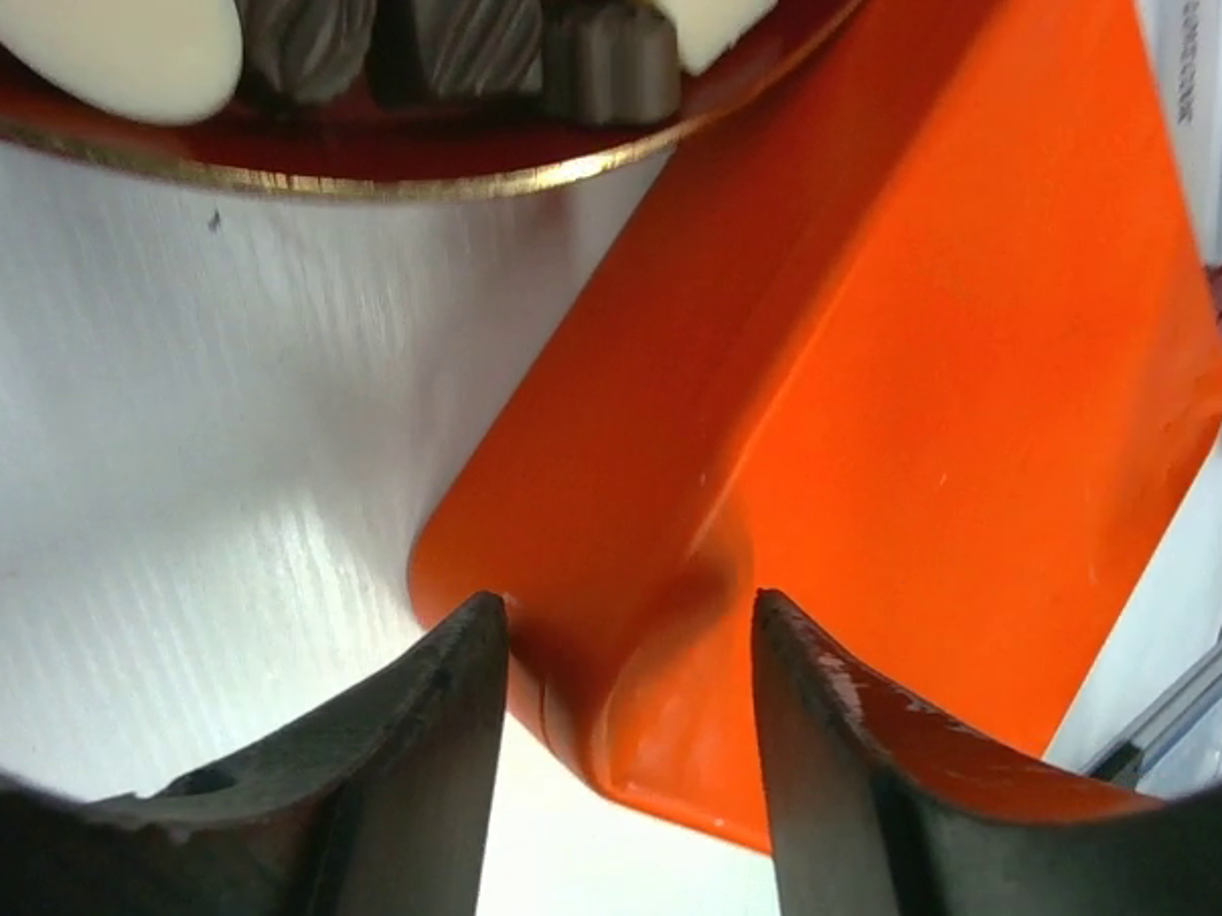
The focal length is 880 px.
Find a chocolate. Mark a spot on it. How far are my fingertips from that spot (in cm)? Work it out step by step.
Where the fingertips would meet: at (626, 599), depth ≈ 14.9 cm
Chocolate: at (608, 49), depth ≈ 14.2 cm
Ahead = object depth - fingertip depth = 14.2 - 14.9 = -0.7 cm
Right of the fingertips ≈ -0.3 cm
Down from the fingertips ≈ -9.0 cm
Distance = √(ahead² + right² + down²) = √((-0.7)² + (-0.3)² + (-9.0)²) = 9.0 cm
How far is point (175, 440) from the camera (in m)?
0.15
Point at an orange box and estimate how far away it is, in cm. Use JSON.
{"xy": [872, 400], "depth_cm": 15.9}
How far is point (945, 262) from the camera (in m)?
0.16
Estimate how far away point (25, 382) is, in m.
0.13
